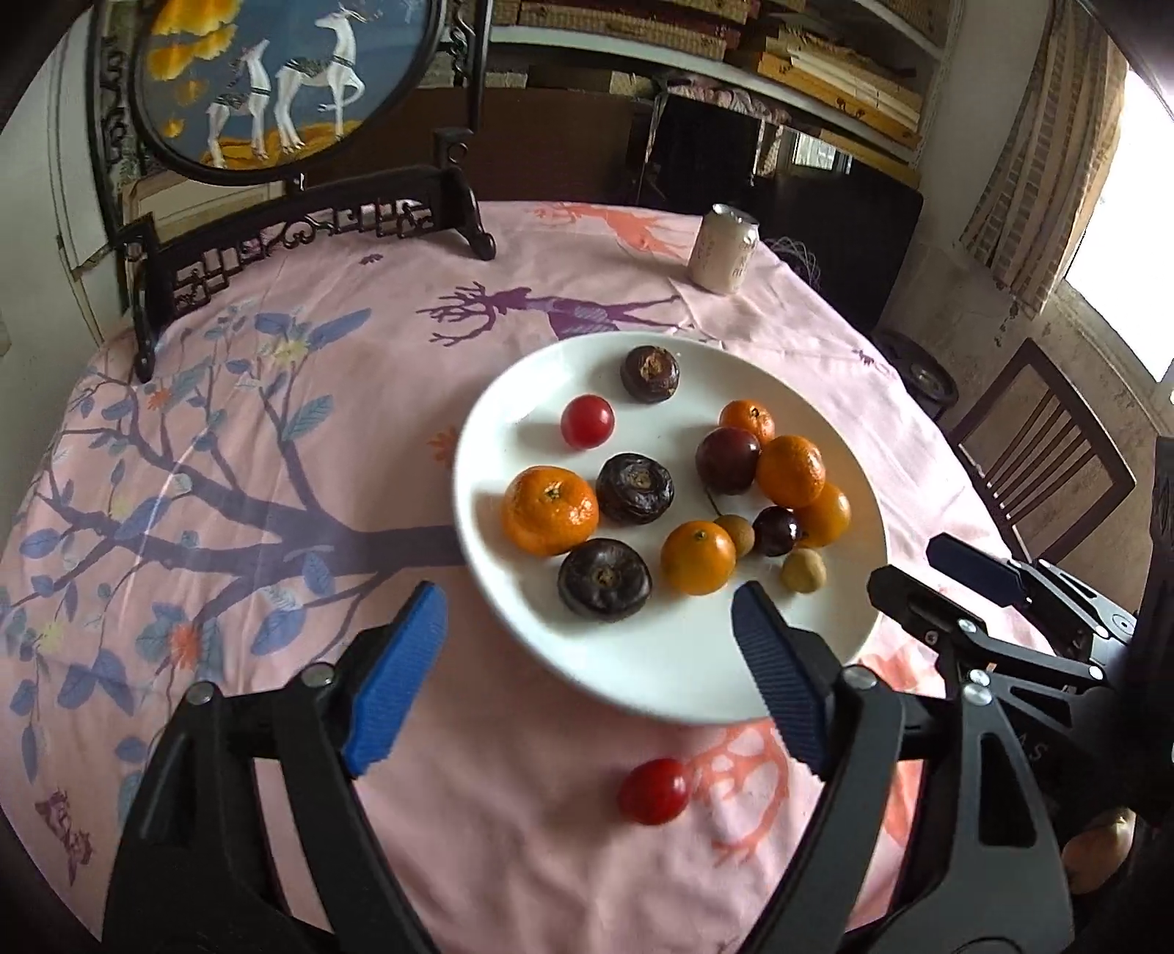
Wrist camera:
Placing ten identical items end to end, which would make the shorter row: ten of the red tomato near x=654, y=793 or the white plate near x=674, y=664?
The red tomato.
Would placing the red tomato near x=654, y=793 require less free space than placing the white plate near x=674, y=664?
Yes.
